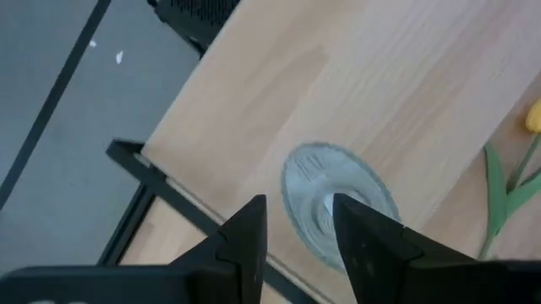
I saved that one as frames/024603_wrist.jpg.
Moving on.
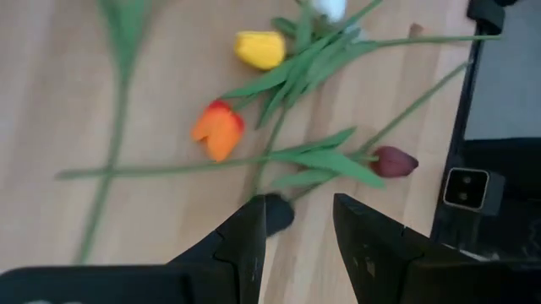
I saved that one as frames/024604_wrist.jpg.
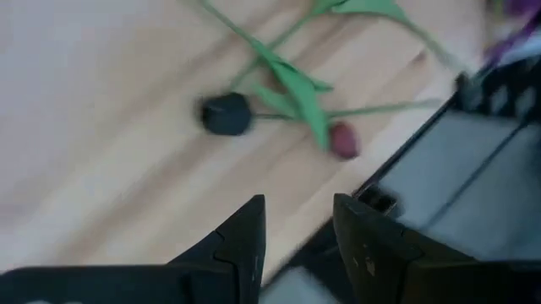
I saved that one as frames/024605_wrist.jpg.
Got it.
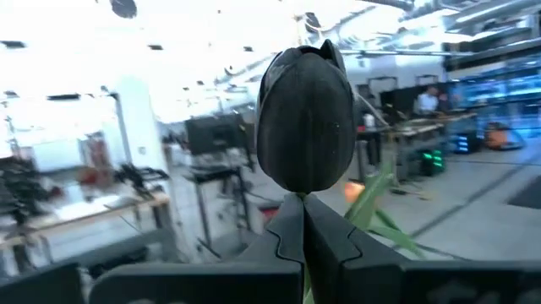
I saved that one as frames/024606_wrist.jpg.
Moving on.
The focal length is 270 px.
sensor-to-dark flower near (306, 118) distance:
9.3 centimetres.
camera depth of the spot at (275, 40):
449.8 centimetres.
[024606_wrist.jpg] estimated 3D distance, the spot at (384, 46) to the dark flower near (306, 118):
599.0 centimetres.
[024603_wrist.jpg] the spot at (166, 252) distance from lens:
36.2 centimetres.
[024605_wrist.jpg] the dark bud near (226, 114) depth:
20.9 centimetres.
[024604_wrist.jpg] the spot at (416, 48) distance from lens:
31.0 centimetres.
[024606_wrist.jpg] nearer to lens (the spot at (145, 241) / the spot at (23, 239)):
The spot at (23, 239).
